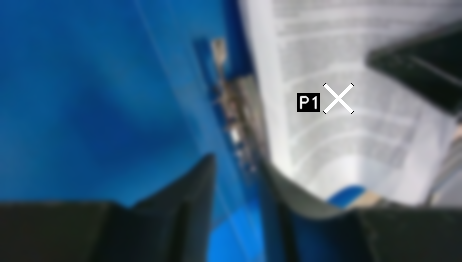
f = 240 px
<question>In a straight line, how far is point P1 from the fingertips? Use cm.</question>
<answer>approximately 15.1cm</answer>
